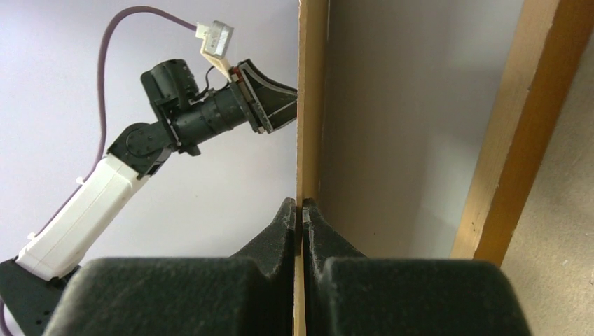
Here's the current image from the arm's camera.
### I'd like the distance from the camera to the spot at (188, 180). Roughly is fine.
67 cm

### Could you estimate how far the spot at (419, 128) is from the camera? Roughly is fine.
22 cm

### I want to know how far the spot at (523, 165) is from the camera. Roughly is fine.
14 cm

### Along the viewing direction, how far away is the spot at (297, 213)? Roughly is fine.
12 cm

